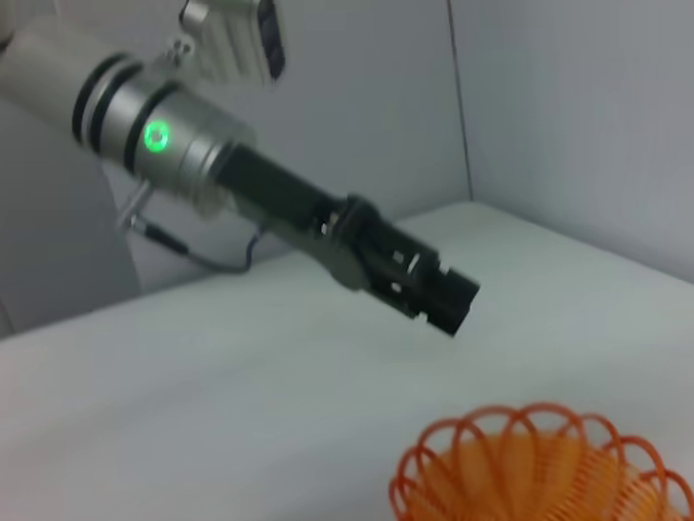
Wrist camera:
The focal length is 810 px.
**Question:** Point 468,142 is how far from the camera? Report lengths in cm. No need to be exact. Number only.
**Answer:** 95

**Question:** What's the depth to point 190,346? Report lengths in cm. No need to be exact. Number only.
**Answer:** 72

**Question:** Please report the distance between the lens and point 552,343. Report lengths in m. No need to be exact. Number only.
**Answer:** 0.59

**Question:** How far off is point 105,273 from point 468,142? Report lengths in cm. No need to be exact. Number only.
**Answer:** 55

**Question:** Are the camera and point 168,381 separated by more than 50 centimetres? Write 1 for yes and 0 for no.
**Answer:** 1

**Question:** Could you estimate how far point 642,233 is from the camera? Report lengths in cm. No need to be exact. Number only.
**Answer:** 71

